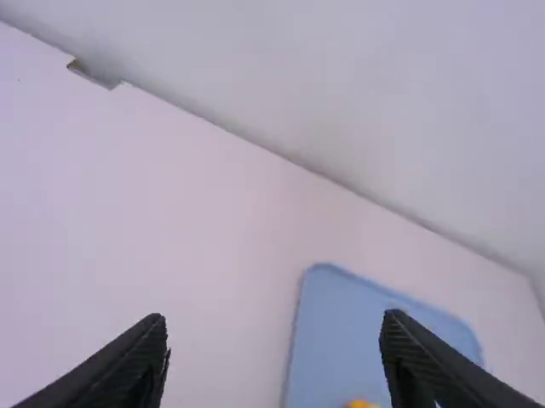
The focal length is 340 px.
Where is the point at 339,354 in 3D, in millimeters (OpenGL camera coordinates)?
(72, -161, -363)

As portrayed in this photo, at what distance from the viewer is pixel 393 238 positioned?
0.516 m

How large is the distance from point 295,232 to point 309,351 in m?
0.150

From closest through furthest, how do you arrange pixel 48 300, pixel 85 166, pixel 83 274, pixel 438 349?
pixel 438 349 < pixel 48 300 < pixel 83 274 < pixel 85 166

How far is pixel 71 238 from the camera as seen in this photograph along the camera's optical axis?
0.321m

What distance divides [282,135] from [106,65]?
10.99 inches

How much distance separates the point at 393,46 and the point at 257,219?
26.7 cm

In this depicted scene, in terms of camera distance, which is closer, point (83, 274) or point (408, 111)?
point (83, 274)

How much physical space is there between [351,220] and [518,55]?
0.281m

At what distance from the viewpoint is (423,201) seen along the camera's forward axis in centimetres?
55.4

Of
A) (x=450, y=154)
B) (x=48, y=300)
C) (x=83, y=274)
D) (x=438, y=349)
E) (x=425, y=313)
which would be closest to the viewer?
(x=438, y=349)

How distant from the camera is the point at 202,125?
1.601 feet

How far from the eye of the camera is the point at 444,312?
0.466 metres

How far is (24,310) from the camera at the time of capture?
0.895 ft

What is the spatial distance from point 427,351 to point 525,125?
1.613 ft

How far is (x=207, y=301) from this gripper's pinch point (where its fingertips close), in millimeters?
262

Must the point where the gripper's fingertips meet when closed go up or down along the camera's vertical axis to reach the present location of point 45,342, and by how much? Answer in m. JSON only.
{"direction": "down", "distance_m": 0.074}

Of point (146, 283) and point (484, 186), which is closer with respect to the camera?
point (146, 283)

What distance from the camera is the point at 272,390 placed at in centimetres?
31.7

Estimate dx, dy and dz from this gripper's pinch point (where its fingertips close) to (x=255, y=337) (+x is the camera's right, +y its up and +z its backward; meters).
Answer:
(-0.019, -0.097, -0.245)

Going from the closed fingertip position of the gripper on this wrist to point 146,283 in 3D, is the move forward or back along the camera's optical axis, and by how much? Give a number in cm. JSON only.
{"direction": "forward", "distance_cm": 23.1}

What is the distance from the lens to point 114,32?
45.0 cm

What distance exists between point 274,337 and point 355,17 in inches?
14.51

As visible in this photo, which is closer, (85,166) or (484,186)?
(85,166)

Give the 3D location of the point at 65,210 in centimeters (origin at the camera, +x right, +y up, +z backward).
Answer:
(-21.0, -0.2, -33.4)

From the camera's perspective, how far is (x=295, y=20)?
1.297 feet

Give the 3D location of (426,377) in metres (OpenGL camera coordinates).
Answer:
(0.031, -0.035, -0.068)
